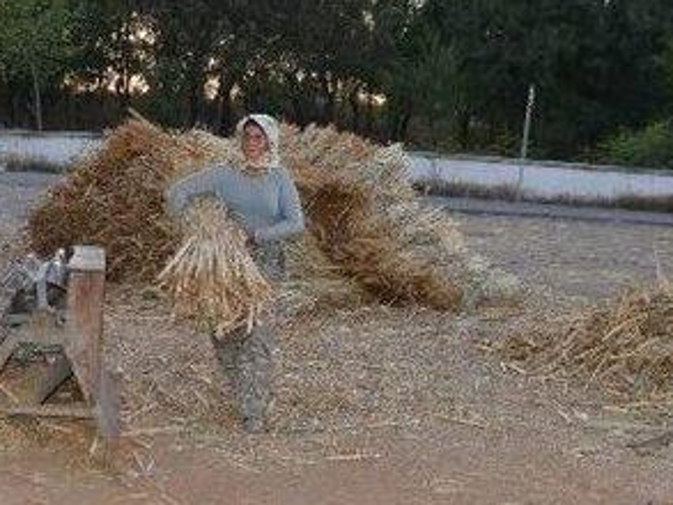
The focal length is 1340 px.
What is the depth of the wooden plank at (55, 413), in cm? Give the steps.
Edge pixels: (6, 412), (92, 412)
Actual size ≈ 38.4 cm
Apparent size = 92 − 6 = 86 px
Distance = focal length × actual size / apparent size = 1340 × 38.4 / 86 = 598.3 cm
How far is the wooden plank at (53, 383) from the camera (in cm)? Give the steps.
Edge pixels: (68, 359), (34, 402)
Actual size ≈ 25.9 cm
Apparent size = √((68 − 34)² + (402 − 359)²) = 55 px
Distance = focal length × actual size / apparent size = 1340 × 25.9 / 55 = 631.0 cm
